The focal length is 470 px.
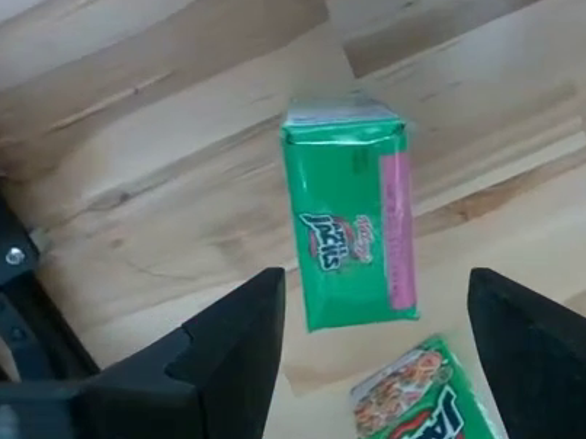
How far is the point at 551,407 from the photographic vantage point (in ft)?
0.228

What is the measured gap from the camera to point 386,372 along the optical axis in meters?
0.308

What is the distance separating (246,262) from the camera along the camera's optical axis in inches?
11.48

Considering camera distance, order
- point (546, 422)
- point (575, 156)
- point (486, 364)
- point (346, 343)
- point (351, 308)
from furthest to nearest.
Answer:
point (346, 343) > point (575, 156) > point (351, 308) > point (486, 364) > point (546, 422)

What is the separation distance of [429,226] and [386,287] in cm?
13.8

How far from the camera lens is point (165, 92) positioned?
10.24 inches

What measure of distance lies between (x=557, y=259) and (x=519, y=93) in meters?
0.110

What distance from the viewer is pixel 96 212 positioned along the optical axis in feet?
0.931

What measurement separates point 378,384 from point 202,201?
0.162m

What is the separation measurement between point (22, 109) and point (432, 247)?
0.244 meters

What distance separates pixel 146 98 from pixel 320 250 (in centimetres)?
15.9

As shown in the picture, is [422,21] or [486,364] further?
[422,21]

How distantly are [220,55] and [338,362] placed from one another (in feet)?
0.668

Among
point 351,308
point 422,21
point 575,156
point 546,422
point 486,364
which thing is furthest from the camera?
point 575,156

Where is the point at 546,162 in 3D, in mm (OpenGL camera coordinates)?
(151, 34, -265)

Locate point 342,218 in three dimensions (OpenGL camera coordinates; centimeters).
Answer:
(1.6, 0.0, -14.8)

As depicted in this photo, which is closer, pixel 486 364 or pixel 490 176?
pixel 486 364

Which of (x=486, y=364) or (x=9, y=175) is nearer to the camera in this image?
(x=486, y=364)

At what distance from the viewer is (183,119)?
0.265 meters

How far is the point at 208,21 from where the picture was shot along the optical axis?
24.7 cm

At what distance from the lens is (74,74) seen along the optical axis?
0.259 meters

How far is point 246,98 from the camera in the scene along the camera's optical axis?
0.259 m

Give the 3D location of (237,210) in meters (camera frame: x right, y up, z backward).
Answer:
(-0.032, 0.006, -0.281)
